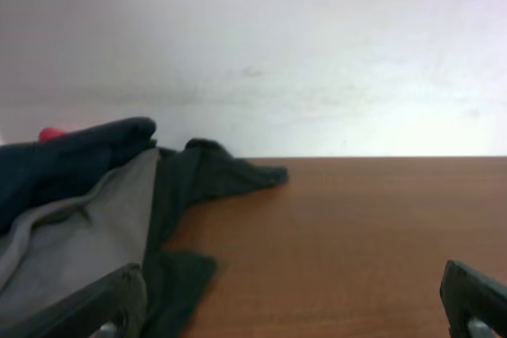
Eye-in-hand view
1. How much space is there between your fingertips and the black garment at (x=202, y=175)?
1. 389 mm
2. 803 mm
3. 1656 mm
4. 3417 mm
1
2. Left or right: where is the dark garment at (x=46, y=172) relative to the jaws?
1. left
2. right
1
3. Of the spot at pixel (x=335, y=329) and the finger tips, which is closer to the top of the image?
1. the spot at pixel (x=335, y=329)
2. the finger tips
2
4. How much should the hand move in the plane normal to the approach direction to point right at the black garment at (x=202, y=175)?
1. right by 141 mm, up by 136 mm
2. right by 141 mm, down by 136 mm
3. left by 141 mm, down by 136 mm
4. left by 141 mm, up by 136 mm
3
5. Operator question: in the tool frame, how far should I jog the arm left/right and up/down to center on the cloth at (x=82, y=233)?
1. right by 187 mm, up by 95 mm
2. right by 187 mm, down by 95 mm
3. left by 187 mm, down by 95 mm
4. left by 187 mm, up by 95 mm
3
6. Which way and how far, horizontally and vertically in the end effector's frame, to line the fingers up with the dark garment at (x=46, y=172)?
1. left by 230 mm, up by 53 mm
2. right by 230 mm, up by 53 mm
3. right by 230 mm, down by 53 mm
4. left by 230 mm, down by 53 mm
4
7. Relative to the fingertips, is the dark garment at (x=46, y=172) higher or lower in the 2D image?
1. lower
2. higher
2
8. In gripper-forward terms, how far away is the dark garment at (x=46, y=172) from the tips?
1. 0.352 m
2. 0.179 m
2
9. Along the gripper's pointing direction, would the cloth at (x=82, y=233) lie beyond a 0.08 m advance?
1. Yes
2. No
1
